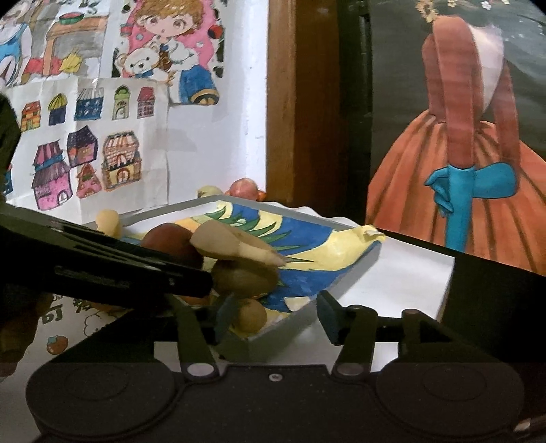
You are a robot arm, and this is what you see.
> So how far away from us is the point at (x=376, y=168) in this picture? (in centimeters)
63.5
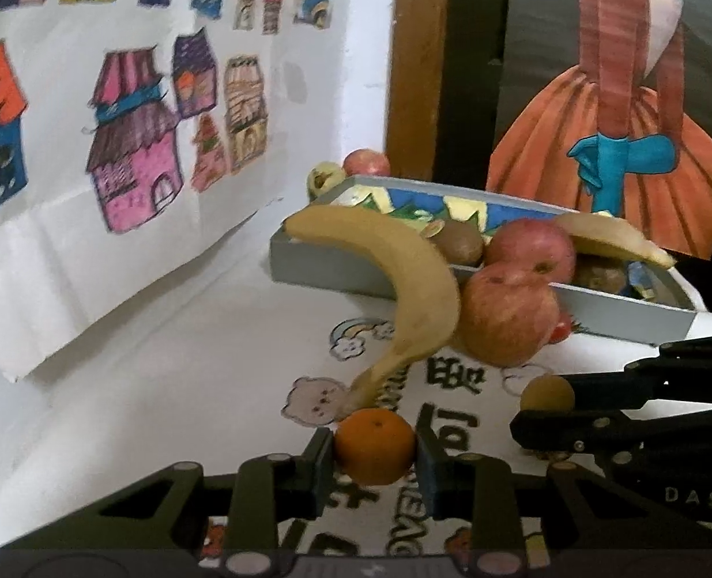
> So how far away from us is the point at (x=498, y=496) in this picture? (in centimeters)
7.8
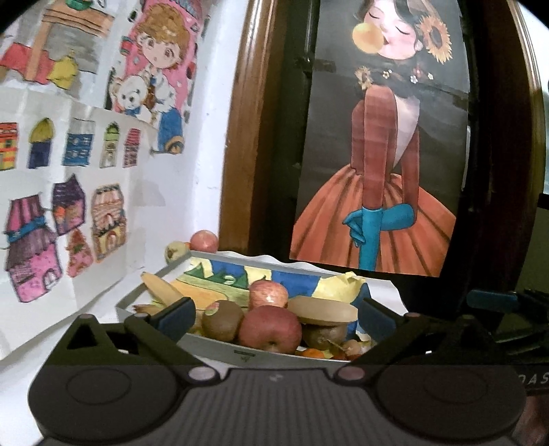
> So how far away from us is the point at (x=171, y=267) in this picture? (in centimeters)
43.7
